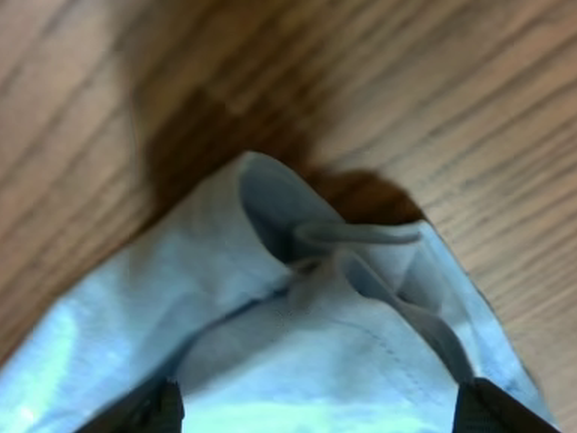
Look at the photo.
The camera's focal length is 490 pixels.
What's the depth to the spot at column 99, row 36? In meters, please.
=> 0.110 meters
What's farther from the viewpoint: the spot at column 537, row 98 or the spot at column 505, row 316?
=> the spot at column 505, row 316
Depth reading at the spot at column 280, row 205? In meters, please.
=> 0.127 meters
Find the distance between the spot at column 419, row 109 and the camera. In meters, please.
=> 0.123 meters
